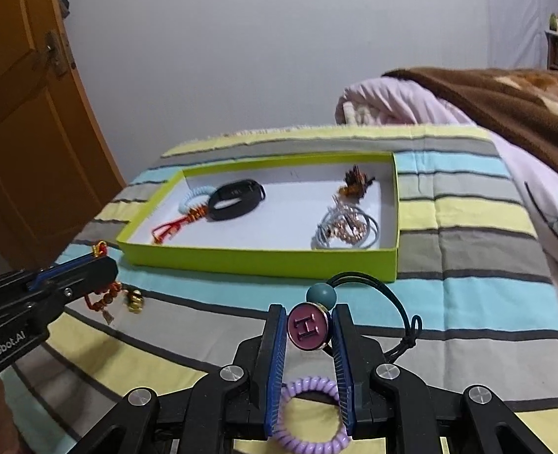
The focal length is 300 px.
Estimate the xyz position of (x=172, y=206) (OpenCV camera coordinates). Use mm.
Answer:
(-141, -28, 384)

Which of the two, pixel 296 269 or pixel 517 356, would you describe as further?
pixel 296 269

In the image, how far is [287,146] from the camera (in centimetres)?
44.9

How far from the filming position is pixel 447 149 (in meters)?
0.341

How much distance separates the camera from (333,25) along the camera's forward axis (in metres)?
1.139

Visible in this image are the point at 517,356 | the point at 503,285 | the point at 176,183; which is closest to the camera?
the point at 517,356

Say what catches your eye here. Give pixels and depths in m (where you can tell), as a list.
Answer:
- teal bead (321,296): 0.127 m
- wooden door (3,105)
- purple coil hair tie (311,420)
- lime-green tray (259,260): 0.237 m
- black wristband (237,199)

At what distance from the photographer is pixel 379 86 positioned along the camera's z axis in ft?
2.091

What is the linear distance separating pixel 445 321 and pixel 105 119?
60.05 inches

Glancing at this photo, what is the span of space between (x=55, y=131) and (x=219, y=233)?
105.3 cm

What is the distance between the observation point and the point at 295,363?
0.184 metres

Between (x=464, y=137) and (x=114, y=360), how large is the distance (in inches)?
19.49

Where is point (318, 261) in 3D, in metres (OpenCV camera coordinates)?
(0.029, 0.026, 0.220)

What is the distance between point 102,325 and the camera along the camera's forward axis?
251 mm

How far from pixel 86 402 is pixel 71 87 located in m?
1.058

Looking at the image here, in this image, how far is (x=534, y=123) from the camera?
415 mm

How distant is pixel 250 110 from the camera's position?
4.377ft

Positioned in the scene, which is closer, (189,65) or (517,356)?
(517,356)
